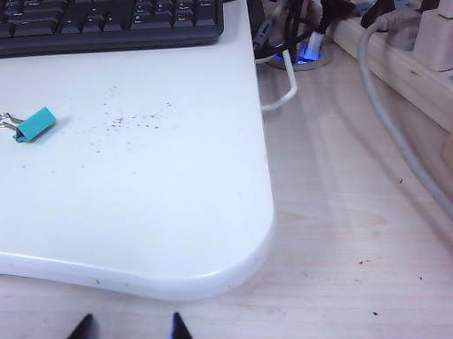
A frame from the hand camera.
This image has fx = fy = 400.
The left/right displacement of the board @ (178, 216) relative to the tool tip is 0.009 meters to the right.
The lateral offset of the teal clip @ (34, 124) from the gripper fingertips is 0.087 meters to the left.
With the gripper as reference, the power strip @ (392, 57) sits to the right.
Counting only the direction the gripper points, the power strip @ (392, 57) is ahead of the jaw tips by 0.309 meters.
Relative to the camera, the board @ (178, 216) sits at a depth of 0.209 meters.
